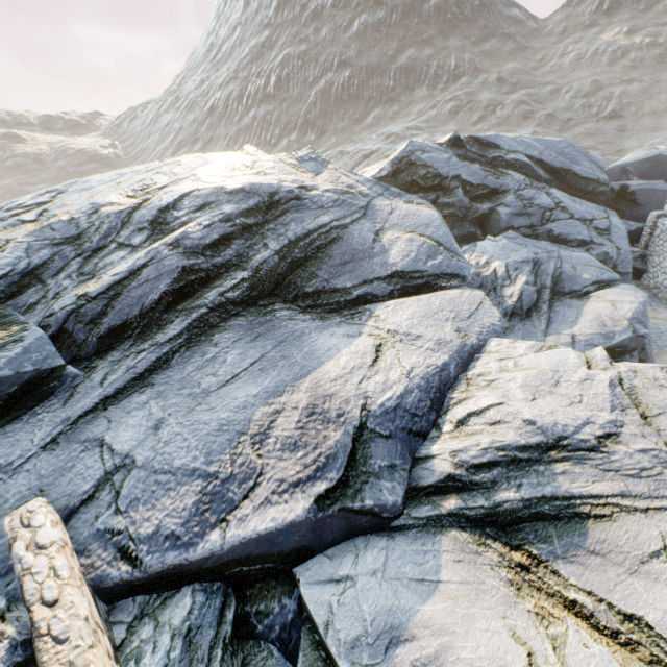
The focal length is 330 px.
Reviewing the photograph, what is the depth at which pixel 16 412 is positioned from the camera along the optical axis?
6.29m

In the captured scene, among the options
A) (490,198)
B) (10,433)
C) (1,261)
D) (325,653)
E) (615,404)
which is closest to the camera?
(325,653)

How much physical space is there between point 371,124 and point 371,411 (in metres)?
78.0

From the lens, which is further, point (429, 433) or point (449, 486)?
point (429, 433)

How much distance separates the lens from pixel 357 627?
409 cm

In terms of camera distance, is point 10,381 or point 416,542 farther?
point 10,381

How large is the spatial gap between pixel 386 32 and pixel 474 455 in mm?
99339

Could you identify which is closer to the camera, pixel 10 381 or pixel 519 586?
pixel 519 586

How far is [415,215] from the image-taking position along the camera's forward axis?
12.3 metres

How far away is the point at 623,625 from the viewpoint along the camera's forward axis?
356cm

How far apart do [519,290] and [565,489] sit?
26.7ft

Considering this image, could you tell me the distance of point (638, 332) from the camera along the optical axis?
9359 millimetres

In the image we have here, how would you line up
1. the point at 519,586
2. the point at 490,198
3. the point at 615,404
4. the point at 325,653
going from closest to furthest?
the point at 519,586 < the point at 325,653 < the point at 615,404 < the point at 490,198

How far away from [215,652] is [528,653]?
367 cm

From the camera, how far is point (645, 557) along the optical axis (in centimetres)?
390

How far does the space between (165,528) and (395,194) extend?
1300 centimetres

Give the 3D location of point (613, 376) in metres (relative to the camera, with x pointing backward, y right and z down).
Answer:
(-5.57, 4.67, 0.72)

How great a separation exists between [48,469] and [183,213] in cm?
718

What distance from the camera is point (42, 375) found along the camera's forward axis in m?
6.53

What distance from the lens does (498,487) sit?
4910mm

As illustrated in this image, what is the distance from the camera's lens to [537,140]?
62.7 ft

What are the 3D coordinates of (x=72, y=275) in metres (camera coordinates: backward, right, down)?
(-8.45, -6.61, -1.46)

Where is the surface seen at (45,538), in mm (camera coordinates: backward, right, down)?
(-4113, -3554, 2526)
